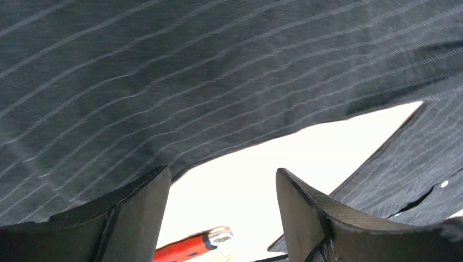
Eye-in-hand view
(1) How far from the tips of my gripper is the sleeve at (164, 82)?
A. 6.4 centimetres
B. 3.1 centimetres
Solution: A
